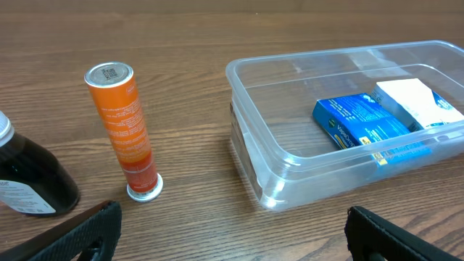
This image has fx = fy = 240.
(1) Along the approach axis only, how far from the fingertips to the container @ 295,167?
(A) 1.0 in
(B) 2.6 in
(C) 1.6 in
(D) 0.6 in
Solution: B
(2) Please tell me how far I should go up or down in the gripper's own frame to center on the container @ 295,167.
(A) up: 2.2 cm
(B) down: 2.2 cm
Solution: B
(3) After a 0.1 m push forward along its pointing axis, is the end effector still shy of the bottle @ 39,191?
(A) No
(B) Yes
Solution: A
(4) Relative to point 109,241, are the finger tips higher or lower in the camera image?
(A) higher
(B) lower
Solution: A
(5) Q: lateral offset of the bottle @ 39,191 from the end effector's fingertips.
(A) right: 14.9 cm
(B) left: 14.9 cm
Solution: B
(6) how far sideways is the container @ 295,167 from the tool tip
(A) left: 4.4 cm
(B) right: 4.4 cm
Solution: B
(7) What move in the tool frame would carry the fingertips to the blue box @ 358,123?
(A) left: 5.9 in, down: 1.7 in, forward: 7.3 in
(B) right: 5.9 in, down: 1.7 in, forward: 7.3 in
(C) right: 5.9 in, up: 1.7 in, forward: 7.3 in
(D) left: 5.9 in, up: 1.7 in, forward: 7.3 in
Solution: B
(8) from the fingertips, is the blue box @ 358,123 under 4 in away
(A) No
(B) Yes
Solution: A
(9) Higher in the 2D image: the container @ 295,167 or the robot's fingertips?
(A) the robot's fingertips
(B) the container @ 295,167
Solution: B
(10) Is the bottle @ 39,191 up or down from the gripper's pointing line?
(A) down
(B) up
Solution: A
